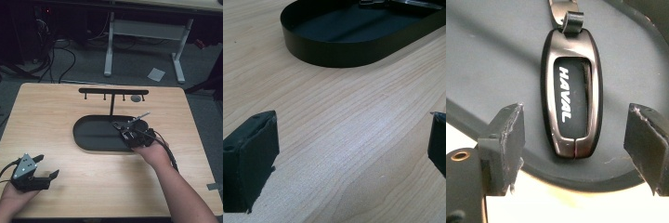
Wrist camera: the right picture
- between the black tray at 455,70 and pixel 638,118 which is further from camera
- The farther one is the black tray at 455,70.
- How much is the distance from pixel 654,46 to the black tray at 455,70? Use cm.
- Approximately 15.5 cm.
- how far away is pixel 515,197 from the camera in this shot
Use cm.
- About 13.7 cm.
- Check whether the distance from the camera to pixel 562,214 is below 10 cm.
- No
